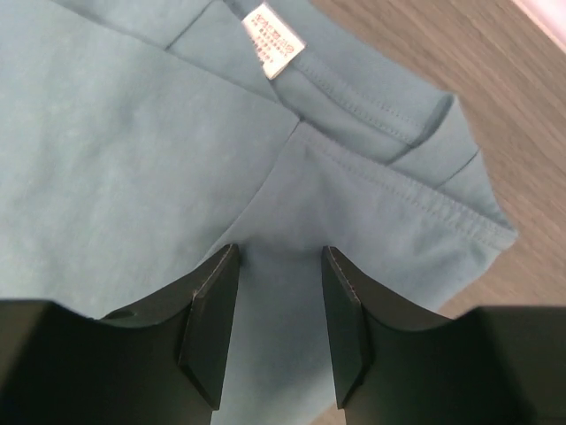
is the label thinner than 0.04 meters across
A. No B. Yes
B.
How long is the label?
A. 0.026 meters B. 0.013 meters
A.
how far away is the label from the camera in this shot
A. 0.146 meters B. 0.312 meters
A.
